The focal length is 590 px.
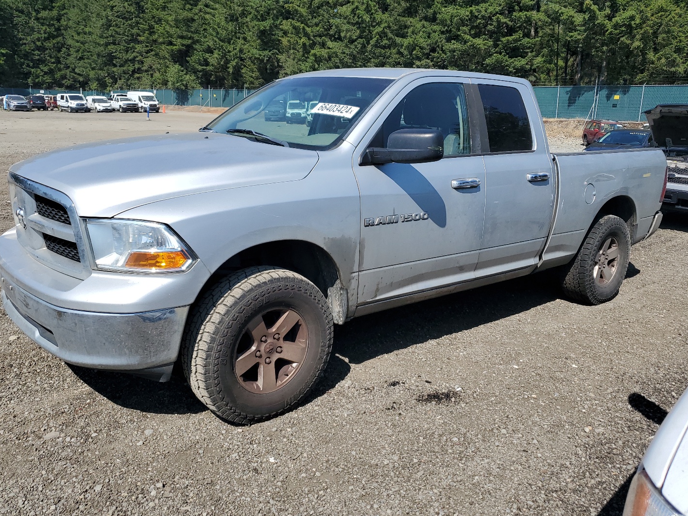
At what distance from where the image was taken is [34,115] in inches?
1751

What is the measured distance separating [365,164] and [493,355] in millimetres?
1764

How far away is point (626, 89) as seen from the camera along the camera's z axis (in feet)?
120

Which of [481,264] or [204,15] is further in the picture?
[204,15]

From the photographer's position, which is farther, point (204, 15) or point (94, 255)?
point (204, 15)

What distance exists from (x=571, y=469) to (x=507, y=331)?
186 cm

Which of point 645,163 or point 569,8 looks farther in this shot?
point 569,8

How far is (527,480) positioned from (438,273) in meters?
1.50

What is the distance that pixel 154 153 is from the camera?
10.8 feet

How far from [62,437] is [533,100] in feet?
13.4

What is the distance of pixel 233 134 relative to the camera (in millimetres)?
4022

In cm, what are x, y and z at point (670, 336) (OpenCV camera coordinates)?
(266, 64, 484)

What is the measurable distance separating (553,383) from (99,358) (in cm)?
277

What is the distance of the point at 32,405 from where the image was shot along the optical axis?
334cm

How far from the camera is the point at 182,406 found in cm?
345

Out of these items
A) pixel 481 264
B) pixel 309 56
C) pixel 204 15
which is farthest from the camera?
pixel 204 15

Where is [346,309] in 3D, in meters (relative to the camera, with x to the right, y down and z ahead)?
(0.02, 0.31, 3.59)

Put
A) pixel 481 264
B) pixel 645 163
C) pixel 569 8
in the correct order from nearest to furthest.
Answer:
pixel 481 264, pixel 645 163, pixel 569 8

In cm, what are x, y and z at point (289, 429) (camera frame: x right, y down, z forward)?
(-30, 93, 326)

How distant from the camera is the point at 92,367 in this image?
2.85 meters

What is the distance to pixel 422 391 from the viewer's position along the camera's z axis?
3.72 metres

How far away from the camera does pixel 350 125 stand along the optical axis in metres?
3.61

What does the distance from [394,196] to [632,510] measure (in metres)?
2.28
